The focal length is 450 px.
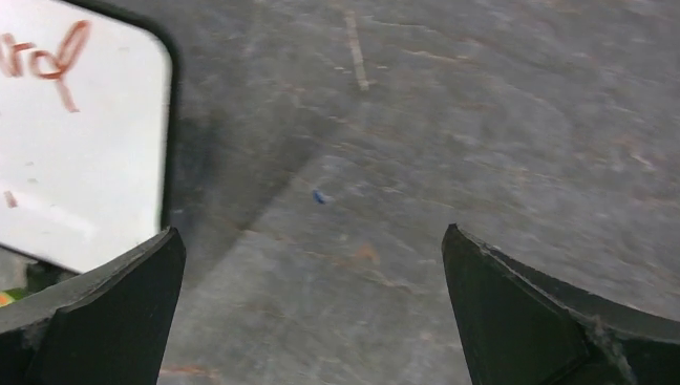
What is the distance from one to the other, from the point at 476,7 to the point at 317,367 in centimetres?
32.4

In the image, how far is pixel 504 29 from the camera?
1.270ft

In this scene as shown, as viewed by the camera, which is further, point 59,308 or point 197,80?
point 197,80

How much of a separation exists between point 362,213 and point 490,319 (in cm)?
25.7

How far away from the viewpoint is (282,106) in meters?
0.370

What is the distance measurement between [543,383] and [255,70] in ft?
1.095

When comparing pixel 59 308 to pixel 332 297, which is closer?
pixel 59 308

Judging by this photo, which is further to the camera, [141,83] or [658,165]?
[658,165]

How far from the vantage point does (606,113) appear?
0.387 m

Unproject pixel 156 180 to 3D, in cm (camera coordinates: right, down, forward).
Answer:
(-10.6, -0.7, 25.7)

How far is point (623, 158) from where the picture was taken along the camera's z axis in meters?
0.385

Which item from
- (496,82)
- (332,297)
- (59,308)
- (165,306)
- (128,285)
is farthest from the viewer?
(496,82)

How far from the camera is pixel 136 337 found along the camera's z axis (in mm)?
107

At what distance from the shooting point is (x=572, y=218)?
1.241 ft

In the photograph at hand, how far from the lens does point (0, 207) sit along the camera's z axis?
0.975 ft

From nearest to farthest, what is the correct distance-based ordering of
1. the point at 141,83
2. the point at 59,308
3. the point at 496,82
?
the point at 59,308
the point at 141,83
the point at 496,82

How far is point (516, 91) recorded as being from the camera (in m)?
0.383

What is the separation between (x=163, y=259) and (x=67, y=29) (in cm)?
15.6

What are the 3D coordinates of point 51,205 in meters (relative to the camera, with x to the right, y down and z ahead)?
(-0.189, 0.008, 0.287)

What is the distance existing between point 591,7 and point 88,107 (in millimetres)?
399

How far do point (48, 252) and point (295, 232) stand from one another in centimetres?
18.0

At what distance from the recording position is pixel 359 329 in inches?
14.15

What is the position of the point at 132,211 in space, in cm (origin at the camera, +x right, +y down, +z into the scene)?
(-12.9, 1.2, 27.6)
